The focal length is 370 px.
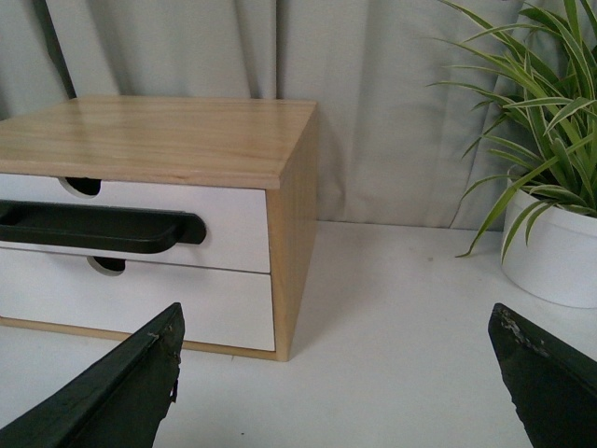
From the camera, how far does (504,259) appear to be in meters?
0.49

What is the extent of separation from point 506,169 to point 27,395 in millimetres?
624

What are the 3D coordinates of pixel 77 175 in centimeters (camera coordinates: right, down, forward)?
(-18.2, -4.4, 30.3)

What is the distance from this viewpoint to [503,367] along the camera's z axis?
0.09 metres

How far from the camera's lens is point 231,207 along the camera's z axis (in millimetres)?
293

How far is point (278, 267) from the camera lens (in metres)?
0.32

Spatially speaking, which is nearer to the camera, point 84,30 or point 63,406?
point 63,406

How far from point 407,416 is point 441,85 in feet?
1.32

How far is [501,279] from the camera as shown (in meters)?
0.50

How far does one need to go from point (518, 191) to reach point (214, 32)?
0.43 metres

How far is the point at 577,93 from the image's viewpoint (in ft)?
1.39

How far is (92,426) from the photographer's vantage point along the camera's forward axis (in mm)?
66

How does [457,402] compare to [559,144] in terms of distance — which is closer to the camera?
[457,402]

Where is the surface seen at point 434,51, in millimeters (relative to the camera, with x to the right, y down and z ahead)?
(173, -225, 470)

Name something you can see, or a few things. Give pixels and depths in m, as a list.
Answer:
- drawer (234, 210): 0.294 m

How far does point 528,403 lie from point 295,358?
32.5 centimetres

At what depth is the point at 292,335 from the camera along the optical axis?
1.342 ft

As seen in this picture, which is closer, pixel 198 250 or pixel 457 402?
pixel 198 250
